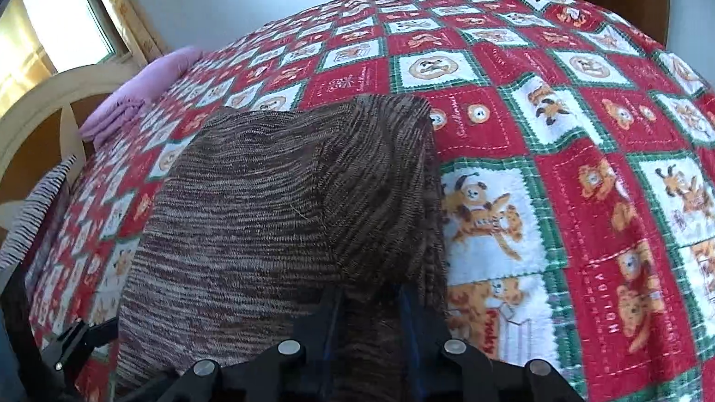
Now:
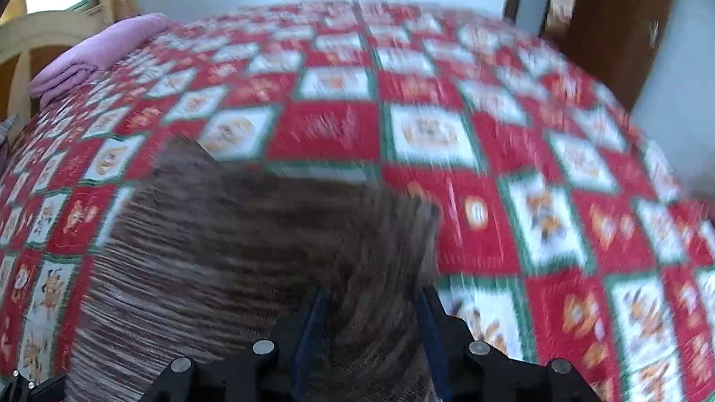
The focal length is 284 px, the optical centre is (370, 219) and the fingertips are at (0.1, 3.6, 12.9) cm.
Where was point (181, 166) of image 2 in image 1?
[220, 123]
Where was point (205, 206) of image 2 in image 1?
[238, 141]
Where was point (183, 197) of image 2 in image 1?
[222, 142]
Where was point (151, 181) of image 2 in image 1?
[198, 139]
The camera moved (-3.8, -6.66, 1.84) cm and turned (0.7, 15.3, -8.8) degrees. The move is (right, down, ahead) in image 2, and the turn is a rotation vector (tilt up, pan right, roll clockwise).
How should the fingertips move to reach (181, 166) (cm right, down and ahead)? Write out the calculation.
Match in image 1: (220, 123)
Lens distortion: too large to triangulate
Estimated depth ≈ 16.8 cm
Right of the camera ≈ -13.5 cm
Down from the camera ≈ -3.8 cm
From the fingertips = (right, down, depth) - fingertips = (-13.5, -3.8, 16.8) - (0.1, 3.6, 12.9) = (-13.6, -7.4, 3.9) cm
Between the fingers? no
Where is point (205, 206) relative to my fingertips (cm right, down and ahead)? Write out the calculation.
Match in image 1: (238, 141)
Lens distortion: too large to triangulate
Estimated depth ≈ 15.3 cm
Right of the camera ≈ -10.1 cm
Down from the camera ≈ -0.8 cm
From the fingertips = (right, down, depth) - fingertips = (-10.1, -0.8, 15.3) - (0.1, 3.6, 12.9) = (-10.2, -4.4, 2.4) cm
Between the fingers? no
